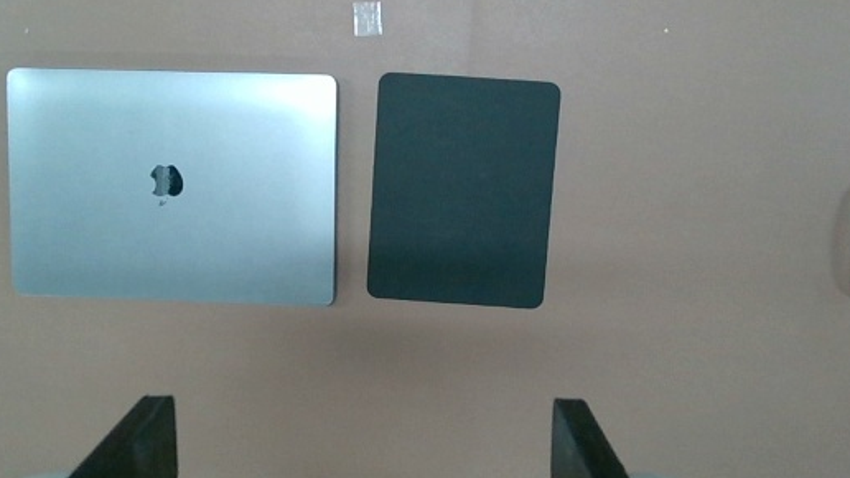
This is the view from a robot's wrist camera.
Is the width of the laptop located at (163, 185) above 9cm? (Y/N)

Y

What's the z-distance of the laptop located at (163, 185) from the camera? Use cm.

57.9cm

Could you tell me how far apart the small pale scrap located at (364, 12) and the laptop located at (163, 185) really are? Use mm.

240mm

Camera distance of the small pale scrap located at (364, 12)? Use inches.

22.4in

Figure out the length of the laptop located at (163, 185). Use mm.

303mm

